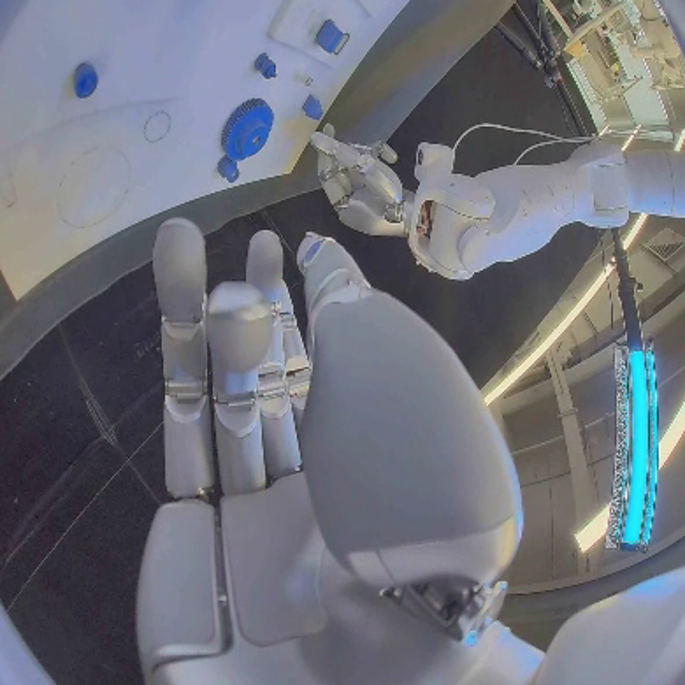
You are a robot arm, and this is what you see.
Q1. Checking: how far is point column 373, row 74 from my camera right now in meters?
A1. 0.28 m

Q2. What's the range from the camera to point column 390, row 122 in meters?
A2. 0.50 m

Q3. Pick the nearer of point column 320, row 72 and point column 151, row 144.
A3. point column 151, row 144

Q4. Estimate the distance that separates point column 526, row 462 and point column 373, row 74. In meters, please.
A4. 3.29 m

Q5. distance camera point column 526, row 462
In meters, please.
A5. 2.23 m

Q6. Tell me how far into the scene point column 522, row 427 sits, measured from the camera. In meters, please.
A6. 2.36 m

